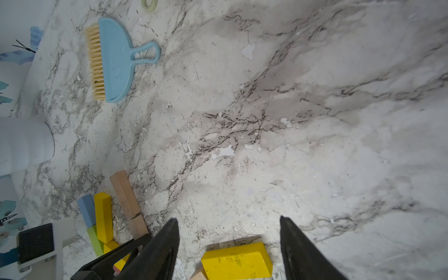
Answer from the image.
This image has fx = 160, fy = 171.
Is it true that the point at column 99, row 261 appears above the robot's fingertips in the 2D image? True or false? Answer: false
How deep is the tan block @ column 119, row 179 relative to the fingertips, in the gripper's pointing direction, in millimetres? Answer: 146 mm
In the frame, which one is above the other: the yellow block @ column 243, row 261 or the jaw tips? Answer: the jaw tips
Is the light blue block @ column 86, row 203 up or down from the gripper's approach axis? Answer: down
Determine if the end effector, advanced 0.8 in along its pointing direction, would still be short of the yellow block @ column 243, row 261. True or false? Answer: true
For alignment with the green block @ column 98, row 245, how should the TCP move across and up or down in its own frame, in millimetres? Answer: left: 263 mm and down: 240 mm
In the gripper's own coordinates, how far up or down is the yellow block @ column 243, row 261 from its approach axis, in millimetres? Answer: down: 116 mm
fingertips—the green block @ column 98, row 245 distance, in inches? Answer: 15.0 in
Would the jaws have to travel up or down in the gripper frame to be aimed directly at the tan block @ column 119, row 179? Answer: down
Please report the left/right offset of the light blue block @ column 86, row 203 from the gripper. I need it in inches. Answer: left: 11.5 in
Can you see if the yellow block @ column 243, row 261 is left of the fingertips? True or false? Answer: false
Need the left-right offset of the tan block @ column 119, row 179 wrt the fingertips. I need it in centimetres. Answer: left: 18.3 cm
